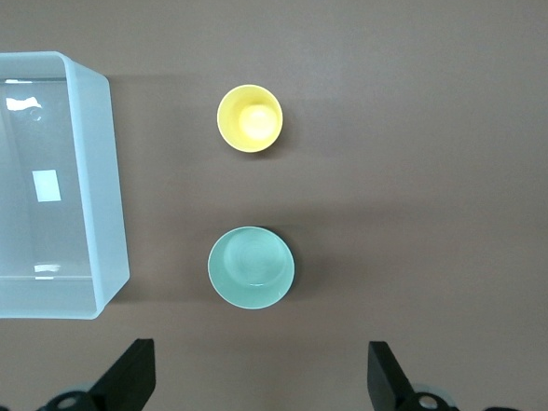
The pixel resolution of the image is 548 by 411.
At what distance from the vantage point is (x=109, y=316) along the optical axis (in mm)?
586

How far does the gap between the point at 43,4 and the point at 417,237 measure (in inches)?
23.92

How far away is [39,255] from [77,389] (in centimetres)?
23.7

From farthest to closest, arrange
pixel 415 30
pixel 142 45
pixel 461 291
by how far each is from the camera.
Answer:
1. pixel 461 291
2. pixel 142 45
3. pixel 415 30

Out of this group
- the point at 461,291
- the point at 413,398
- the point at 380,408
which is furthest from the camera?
the point at 461,291

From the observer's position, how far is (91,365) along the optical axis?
60.8cm

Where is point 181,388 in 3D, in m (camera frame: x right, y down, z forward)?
(-0.155, 0.307, 0.604)

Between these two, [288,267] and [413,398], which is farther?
[288,267]

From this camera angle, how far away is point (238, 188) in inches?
20.69

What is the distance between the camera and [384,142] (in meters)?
0.496

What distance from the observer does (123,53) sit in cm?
49.9

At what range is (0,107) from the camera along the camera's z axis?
526 millimetres

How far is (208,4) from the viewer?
0.478 metres

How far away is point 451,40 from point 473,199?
21.8 centimetres

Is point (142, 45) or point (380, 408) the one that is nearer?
point (380, 408)

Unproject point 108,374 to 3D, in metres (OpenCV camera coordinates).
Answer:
(-0.055, 0.056, 0.121)

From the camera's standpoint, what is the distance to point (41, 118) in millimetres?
525

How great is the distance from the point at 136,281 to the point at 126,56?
331mm

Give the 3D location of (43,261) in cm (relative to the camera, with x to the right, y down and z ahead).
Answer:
(-36.1, 8.8, 57.3)

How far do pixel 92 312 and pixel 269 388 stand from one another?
301mm

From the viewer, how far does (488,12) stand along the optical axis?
452 millimetres

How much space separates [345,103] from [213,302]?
13.99 inches
